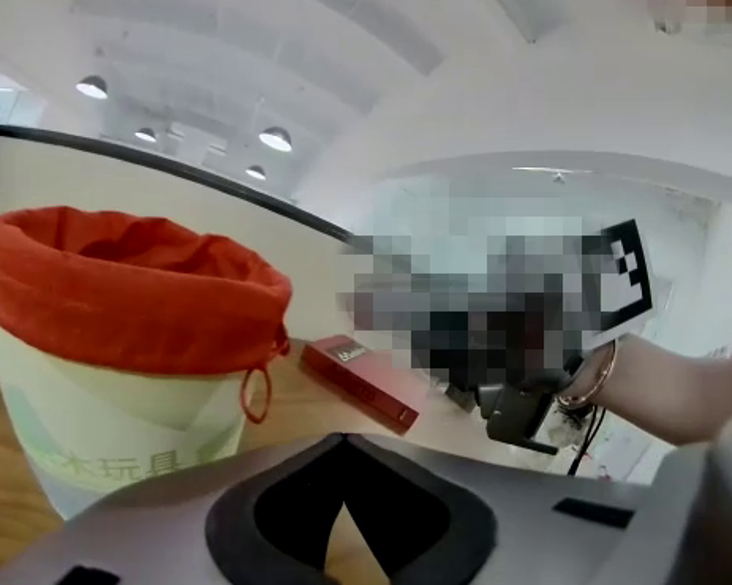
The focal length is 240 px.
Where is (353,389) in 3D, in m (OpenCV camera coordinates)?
(-0.021, 0.177, 0.412)

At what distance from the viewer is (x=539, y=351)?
0.360 ft

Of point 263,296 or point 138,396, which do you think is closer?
point 138,396

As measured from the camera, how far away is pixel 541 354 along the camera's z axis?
0.109m

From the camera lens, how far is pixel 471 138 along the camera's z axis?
6.250ft

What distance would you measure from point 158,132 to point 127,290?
6764 mm

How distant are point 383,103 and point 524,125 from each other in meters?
2.518

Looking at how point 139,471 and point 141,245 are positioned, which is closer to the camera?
point 139,471

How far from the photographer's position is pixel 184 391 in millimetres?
71

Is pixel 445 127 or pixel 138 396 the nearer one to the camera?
pixel 138 396

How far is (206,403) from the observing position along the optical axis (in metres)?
0.082

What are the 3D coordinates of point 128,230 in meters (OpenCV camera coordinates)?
(-0.189, -0.056, 0.139)

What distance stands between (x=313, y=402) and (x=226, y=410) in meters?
0.268

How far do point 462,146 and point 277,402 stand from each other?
2.458 metres

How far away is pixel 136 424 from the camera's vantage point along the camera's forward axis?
0.058m

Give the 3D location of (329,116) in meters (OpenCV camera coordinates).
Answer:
(-0.581, -3.158, 3.766)

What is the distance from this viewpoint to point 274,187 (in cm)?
495.4

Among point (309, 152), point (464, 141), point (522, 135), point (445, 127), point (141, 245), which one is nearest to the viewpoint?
point (141, 245)

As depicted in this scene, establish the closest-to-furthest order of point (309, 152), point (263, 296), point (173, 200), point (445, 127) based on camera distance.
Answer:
point (263, 296) → point (173, 200) → point (445, 127) → point (309, 152)

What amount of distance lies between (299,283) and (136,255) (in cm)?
36.5

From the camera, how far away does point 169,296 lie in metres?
0.062

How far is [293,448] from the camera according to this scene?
0.261 ft

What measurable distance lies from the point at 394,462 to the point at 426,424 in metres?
0.399
